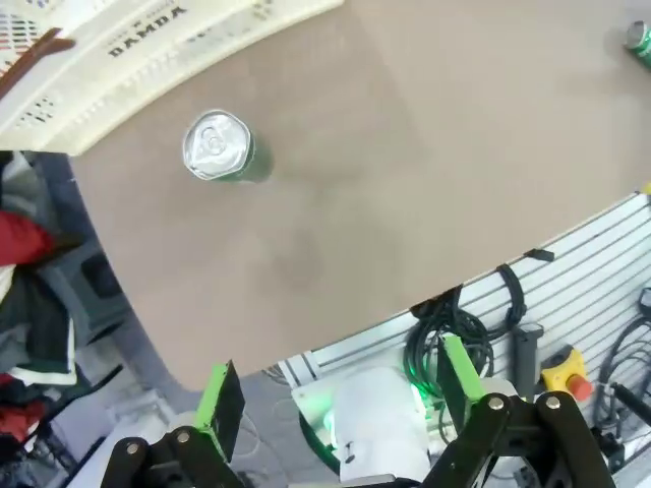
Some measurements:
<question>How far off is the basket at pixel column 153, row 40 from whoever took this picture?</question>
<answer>~26 cm.</answer>
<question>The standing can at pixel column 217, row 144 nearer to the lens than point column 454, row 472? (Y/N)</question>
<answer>N.</answer>
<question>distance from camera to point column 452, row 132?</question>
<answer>~38 cm.</answer>
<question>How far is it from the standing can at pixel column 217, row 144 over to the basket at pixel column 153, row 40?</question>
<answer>~12 cm.</answer>
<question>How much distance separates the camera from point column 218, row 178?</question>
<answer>~27 cm.</answer>
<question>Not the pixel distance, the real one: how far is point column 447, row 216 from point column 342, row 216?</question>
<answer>~12 cm.</answer>
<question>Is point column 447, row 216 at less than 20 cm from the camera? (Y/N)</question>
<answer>N.</answer>
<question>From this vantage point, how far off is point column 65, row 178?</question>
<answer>~130 cm.</answer>
